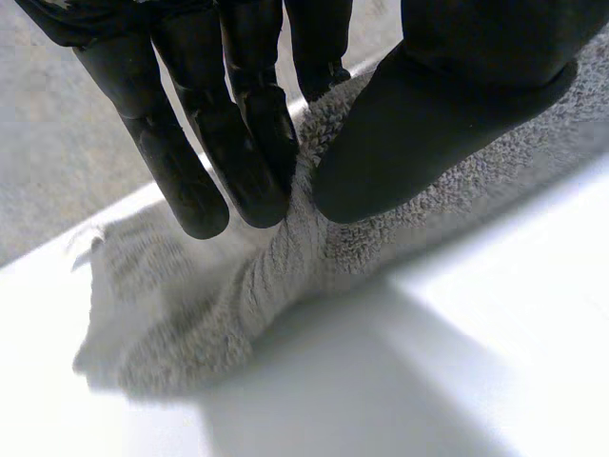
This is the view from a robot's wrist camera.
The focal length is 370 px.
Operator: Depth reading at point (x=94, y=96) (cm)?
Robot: 47.4
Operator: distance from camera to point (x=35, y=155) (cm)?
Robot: 46.5
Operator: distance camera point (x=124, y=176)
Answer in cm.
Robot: 51.4
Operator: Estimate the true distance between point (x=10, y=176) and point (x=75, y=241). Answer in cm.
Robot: 12.2
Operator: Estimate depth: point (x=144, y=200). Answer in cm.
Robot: 47.9
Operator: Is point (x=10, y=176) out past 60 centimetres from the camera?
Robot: no
